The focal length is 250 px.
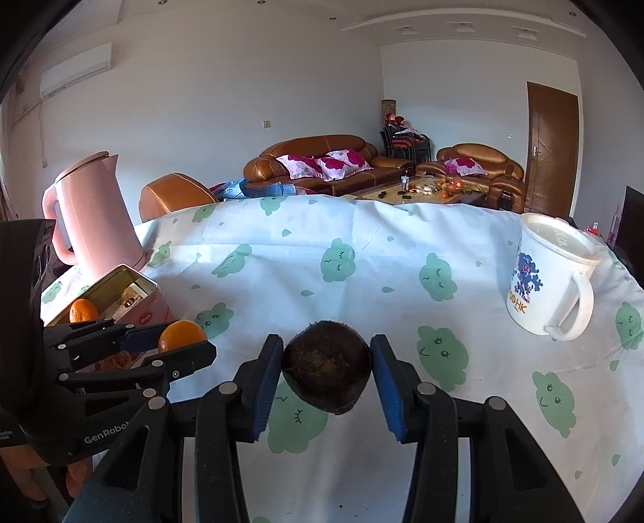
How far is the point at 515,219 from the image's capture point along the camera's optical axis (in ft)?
0.86

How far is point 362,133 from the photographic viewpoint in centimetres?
353.3

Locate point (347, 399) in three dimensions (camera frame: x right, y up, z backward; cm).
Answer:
(1.0, -5.7, -10.4)

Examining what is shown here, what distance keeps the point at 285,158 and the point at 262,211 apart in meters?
2.32

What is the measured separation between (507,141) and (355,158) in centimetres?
242.5

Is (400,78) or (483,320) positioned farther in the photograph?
(400,78)

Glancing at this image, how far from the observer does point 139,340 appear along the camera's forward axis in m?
0.14

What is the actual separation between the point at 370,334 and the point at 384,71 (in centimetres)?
498.1

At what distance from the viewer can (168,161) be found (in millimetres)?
1886

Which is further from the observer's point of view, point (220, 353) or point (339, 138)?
point (339, 138)

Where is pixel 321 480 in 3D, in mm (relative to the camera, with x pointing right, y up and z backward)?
(-2, -119, -108)

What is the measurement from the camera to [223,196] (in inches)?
50.57

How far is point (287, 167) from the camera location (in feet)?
7.57

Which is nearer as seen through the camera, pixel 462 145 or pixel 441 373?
pixel 441 373

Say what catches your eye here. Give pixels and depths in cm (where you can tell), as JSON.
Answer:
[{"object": "dark brown round fruit", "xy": [326, 372], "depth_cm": 10.3}, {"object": "tin", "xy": [149, 310], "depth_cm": 19.9}, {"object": "pink kettle", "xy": [94, 217]}, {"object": "tablecloth", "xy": [362, 258], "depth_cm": 30.3}]

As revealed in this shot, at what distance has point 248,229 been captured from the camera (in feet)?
1.15

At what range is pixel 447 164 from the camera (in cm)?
275.6

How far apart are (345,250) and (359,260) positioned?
0.02m
